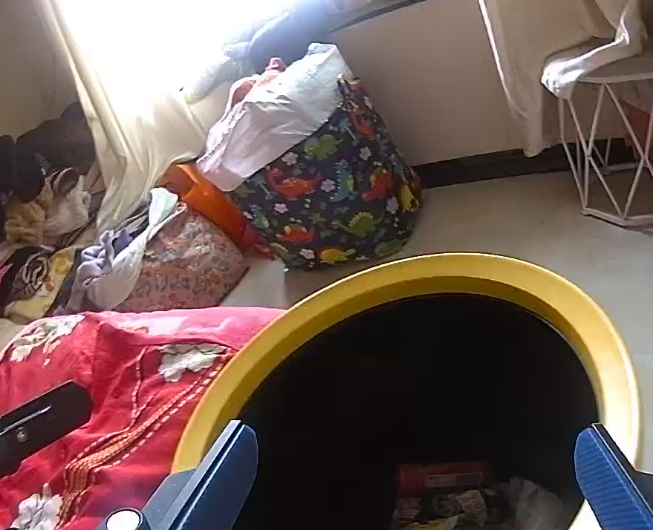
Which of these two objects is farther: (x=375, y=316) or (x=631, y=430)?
(x=375, y=316)

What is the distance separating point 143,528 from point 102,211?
1.918 m

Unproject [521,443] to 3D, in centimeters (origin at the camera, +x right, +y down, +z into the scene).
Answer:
(15.8, 14.9, 33.3)

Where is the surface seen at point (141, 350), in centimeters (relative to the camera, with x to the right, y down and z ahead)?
(-19.2, 8.1, 43.3)

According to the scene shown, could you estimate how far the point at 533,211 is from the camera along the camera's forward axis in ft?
3.939

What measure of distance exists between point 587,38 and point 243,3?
1.347 meters

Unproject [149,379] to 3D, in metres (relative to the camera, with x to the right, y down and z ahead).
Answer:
(-0.172, 0.103, 0.402)

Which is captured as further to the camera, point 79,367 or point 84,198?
point 84,198

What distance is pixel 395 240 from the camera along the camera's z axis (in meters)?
1.346

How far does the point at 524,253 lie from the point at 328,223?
54.2 centimetres

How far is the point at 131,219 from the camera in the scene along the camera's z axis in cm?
161.4

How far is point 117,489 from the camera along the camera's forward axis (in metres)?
0.290

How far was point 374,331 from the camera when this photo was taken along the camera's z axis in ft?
1.098

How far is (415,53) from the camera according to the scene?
1.280 m

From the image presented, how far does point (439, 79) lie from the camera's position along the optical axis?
51.18 inches

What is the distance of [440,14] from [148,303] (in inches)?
50.57

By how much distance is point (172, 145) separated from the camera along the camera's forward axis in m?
1.797

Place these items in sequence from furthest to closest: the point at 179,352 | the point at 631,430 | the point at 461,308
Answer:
the point at 179,352 → the point at 461,308 → the point at 631,430

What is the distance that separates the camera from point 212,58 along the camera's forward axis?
5.642ft

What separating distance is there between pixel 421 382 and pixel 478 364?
53 millimetres

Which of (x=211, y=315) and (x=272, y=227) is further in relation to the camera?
(x=272, y=227)

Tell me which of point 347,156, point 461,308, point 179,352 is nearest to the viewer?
point 461,308

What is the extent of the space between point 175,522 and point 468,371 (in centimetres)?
28.4
